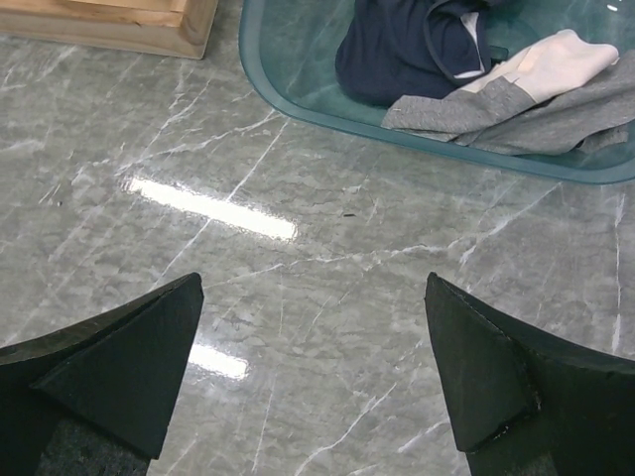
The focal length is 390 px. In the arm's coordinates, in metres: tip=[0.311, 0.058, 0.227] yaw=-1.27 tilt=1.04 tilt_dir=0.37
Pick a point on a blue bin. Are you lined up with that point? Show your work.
Blue bin: at (290, 37)
Going straight down, the gripper lands at: (346, 293)
Offset right in the picture ~ -0.059 m
Offset up in the picture ~ 0.266 m
Picture right, in the arm's axes = (cos(yaw), sin(yaw)) = (cos(-1.27), sin(-1.27)) = (0.296, -0.955)
Picture up, in the arm's axes = (-sin(yaw), cos(yaw)) = (0.955, 0.296)
Move = offset right * picture right + offset up * picture up = -0.059 * (0.296, -0.955) + 0.266 * (0.955, 0.296) = (0.237, 0.135) m
Target = tip + move = (0.311, 0.058) + (0.237, 0.135) = (0.548, 0.193) m
Distance to move = sqrt(0.237**2 + 0.135**2) = 0.273 m
Lined up (within 0.02 m)? 0.273 >= 0.02, so no
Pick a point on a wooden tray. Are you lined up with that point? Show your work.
Wooden tray: at (162, 27)
Going straight down, the gripper lands at: (346, 293)
Offset right in the picture ~ -0.170 m
Offset up in the picture ~ 0.246 m
Picture right, in the arm's axes = (cos(yaw), sin(yaw)) = (cos(-1.27), sin(-1.27)) = (0.296, -0.955)
Picture up, in the arm's axes = (-sin(yaw), cos(yaw)) = (0.955, 0.296)
Move = offset right * picture right + offset up * picture up = -0.170 * (0.296, -0.955) + 0.246 * (0.955, 0.296) = (0.185, 0.235) m
Target = tip + move = (0.311, 0.058) + (0.185, 0.235) = (0.496, 0.293) m
Distance to move = sqrt(0.185**2 + 0.235**2) = 0.299 m
Lined up (within 0.02 m)? 0.299 >= 0.02, so no
